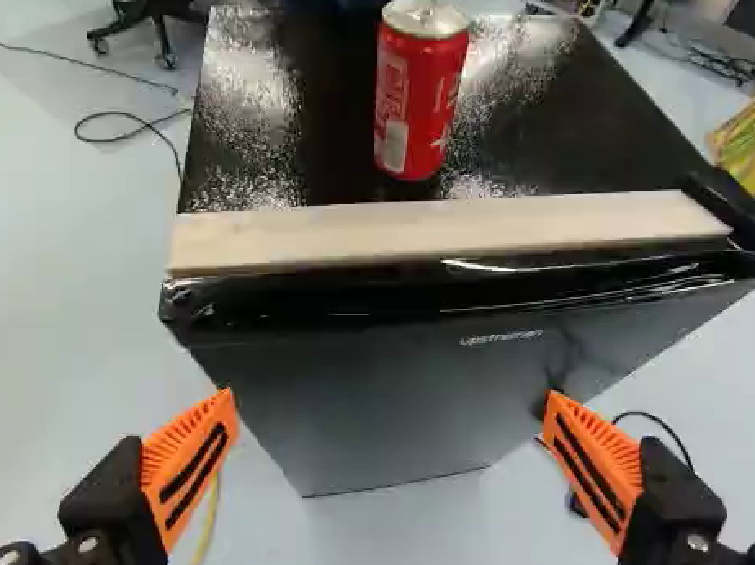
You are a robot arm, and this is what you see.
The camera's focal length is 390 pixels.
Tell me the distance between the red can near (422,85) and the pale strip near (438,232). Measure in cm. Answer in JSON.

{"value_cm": 9.5}

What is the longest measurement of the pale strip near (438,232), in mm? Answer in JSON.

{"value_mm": 425}

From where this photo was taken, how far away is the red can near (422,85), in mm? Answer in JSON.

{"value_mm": 249}

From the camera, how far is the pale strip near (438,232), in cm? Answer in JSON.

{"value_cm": 28.5}

